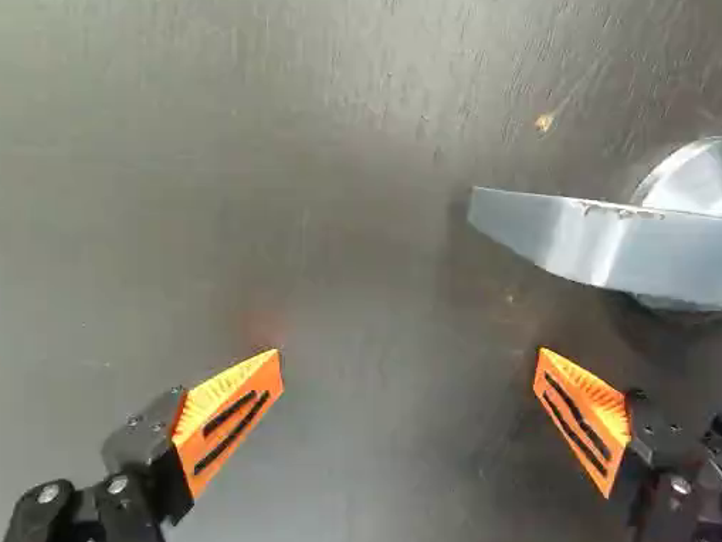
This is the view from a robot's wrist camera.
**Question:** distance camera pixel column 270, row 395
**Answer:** Maybe 18.6 cm.

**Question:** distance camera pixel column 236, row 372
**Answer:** Maybe 16.2 cm.

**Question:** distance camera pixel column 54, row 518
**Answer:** Maybe 9.8 cm.

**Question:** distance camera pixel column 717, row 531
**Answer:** Maybe 8.1 cm.

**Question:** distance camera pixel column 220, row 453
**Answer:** Maybe 14.0 cm.

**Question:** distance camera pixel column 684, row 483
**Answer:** Maybe 9.0 cm.

